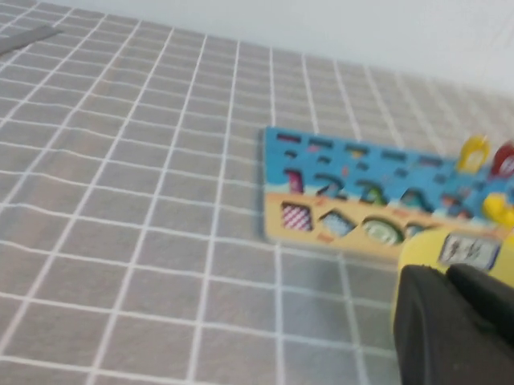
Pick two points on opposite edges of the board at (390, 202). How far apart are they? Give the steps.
Real span ≈ 18.8 cm
Endpoints: (264, 181), (487, 219)
Apparent span = √((487 − 264)² + (219 − 181)²) = 226 px
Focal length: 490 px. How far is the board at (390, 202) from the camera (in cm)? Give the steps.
Depth = focal length × real span / apparent span = 490 × 18.8 / 226 = 40.8 cm
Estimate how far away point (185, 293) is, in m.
0.290
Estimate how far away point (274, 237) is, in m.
0.344
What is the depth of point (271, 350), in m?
0.271
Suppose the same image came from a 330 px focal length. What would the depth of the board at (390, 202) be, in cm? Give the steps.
Depth = focal length × real span / apparent span = 330 × 18.8 / 226 = 27.5 cm
